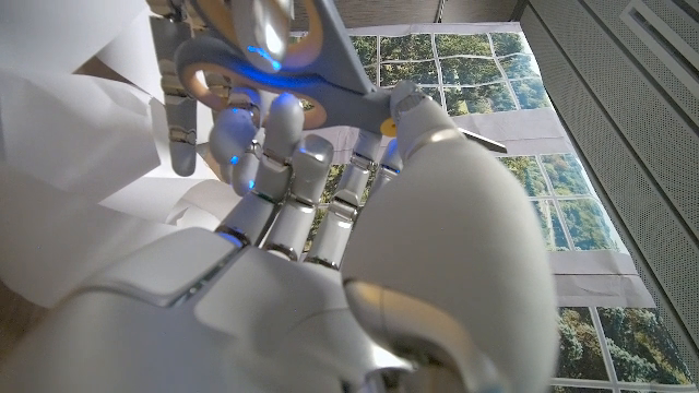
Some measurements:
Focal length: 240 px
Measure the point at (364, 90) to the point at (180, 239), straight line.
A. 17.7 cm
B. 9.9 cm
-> B
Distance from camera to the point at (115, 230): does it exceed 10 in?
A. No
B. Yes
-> A
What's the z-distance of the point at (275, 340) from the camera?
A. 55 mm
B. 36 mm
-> A
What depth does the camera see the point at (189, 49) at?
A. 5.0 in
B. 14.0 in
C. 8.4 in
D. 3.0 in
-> A
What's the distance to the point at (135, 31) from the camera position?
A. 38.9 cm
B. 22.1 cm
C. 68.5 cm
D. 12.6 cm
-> B
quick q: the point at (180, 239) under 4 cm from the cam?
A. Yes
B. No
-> B
